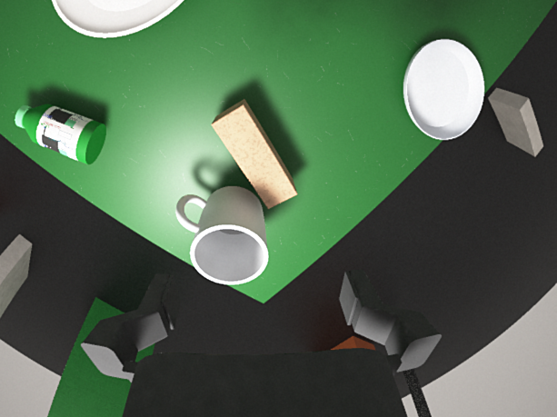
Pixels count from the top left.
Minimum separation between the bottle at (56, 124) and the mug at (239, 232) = 12.7 cm
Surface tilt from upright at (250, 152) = 90 deg
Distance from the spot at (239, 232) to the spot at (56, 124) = 28.9 cm
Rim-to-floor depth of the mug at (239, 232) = 9.3 cm
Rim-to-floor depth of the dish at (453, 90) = 2.1 cm
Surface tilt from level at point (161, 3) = 28 deg
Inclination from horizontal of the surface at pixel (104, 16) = 25 deg
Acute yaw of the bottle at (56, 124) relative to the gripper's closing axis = 26 deg
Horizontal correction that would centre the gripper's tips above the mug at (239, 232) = 9.4 cm
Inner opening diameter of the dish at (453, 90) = 13.3 cm
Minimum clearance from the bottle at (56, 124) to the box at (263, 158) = 14.1 cm
